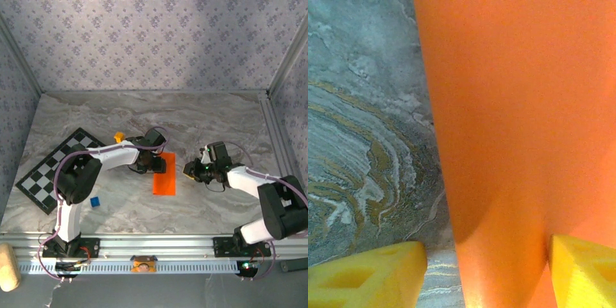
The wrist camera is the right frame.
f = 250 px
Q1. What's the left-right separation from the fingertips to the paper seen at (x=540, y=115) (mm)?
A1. right by 19

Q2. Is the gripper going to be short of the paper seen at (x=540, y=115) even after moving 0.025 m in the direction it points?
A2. Nope.

